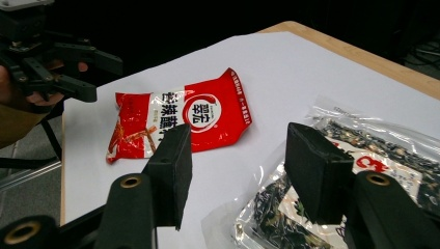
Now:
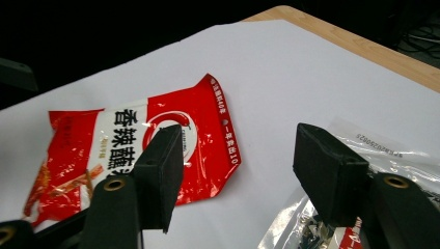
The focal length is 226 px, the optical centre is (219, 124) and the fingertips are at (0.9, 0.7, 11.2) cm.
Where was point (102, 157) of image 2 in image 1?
[155, 121]
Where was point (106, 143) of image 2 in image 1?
[157, 113]
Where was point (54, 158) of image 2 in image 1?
[124, 119]
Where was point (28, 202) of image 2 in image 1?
[111, 144]
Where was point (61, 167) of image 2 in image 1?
[129, 125]
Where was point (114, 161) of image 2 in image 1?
[163, 124]
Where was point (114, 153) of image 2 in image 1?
[163, 119]
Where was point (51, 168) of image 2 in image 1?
[123, 125]
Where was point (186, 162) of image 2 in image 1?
[213, 124]
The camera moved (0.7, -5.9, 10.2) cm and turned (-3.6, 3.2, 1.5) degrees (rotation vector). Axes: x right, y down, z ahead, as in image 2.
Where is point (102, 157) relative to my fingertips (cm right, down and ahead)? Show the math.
Match in image 1: (155, 121)
Lens distortion: small
Without the rotation = (155, 121) rotated by (3.6, -3.2, -1.5) degrees = (141, 108)
Disparity in y = 108 − 157 = -49 px
Pixels from centre = 108 − 124 = -16 px
Depth = (focal length × move down − pixels from centre × move ahead) ÷ disparity = (226 × (-5.9) − (-16) × 10.2) ÷ (-49) = (-1333.4 − (-163.2)) ÷ (-49) = -1170.2 ÷ (-49) = 23.9 cm
Right of the camera = (x − centre x) × depth ÷ focal length = (102 − 219) × 23.9 ÷ 226 = -12.4 cm
Down from the camera = (y − centre y) × depth ÷ focal length = (157 − 124) × 23.9 ÷ 226 = 3.5 cm
From the fingertips = (right, down, depth) − fingertips = (-12.4, 3.5, 23.9) − (0.9, 0.7, 11.2) = (-13.3, 2.8, 12.7) cm
Between the fingers? no
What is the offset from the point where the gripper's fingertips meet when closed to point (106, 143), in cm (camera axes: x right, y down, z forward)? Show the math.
Match in image 1: (157, 113)
Lens distortion: small
Without the rotation = (157, 113) rotated by (3.6, -3.2, -1.5) degrees = (142, 100)
Disparity in y = 100 − 143 = -43 px
Pixels from centre = 100 − 124 = -24 px
Depth = (focal length × move down − pixels from centre × move ahead) ÷ disparity = (226 × (-5.9) − (-24) × 10.2) ÷ (-43) = (-1333.4 − (-244.8)) ÷ (-43) = -1088.6 ÷ (-43) = 25.3 cm
Right of the camera ≈ -12.8 cm
Down from the camera ≈ 2.1 cm
From the fingertips = (right, down, depth) − fingertips = (-12.8, 2.1, 25.3) − (0.9, 0.7, 11.2) = (-13.7, 1.4, 14.1) cm
Between the fingers? no
